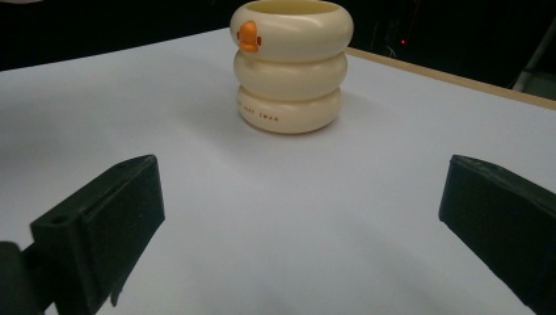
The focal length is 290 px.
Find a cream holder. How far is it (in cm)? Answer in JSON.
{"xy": [290, 33], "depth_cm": 19.9}
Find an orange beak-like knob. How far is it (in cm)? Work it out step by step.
Location: (249, 41)
Edges: (249, 21), (249, 51)
Size in pixels = 51 - 21 = 30 px
Actual size ≈ 2.1 cm
Distance from the camera = focal length × actual size / size in pixels = 290 × 2.1 / 30 = 20.3 cm
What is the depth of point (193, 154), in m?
0.234
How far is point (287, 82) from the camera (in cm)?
22.0
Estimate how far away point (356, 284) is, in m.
0.146
